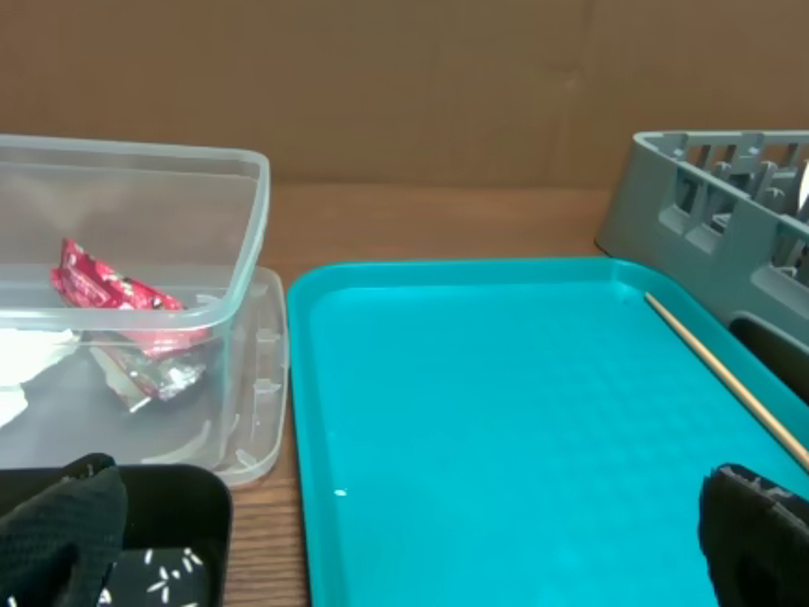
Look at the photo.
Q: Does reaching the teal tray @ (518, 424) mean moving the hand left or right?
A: right
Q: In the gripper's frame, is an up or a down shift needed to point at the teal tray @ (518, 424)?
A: down
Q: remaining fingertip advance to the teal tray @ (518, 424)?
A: ~19.9 cm
